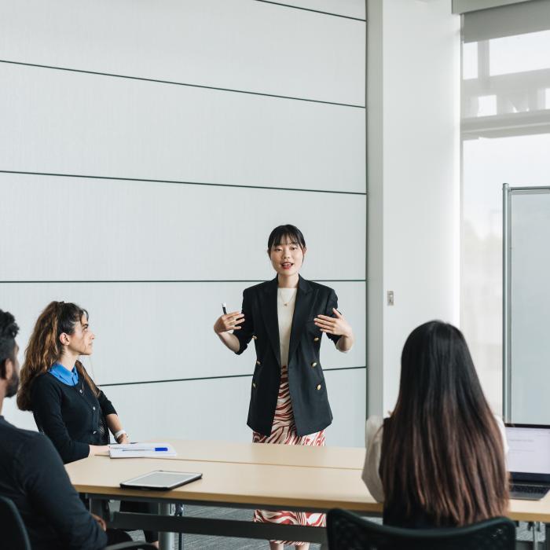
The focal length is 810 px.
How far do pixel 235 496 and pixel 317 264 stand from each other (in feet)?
10.3

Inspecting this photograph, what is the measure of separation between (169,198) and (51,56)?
106 centimetres

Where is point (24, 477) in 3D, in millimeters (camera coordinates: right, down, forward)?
(-601, 486, 1950)

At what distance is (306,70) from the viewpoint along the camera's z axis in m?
5.51

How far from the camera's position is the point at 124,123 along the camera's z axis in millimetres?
4855

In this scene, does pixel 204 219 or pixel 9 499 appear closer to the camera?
pixel 9 499

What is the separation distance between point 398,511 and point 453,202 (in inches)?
166

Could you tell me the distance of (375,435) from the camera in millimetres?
2164

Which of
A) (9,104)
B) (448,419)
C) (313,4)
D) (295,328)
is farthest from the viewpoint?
(313,4)

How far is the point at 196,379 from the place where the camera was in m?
5.09

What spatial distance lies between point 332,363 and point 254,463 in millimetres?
2628

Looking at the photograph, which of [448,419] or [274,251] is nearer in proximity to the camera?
[448,419]

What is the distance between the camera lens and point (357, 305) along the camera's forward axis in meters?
5.67

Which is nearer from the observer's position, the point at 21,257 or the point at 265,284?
the point at 265,284

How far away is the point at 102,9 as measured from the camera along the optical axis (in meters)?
4.77

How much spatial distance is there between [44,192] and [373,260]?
90.5 inches

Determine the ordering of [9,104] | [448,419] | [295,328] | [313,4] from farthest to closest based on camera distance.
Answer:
[313,4], [9,104], [295,328], [448,419]

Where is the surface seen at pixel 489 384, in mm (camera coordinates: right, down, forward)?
(1535, 786, 5816)

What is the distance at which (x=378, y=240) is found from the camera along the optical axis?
5641mm

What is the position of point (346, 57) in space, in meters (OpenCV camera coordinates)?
(0.50, -1.51, 5.66)

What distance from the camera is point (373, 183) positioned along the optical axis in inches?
224

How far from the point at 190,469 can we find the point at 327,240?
115 inches

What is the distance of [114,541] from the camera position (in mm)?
2752
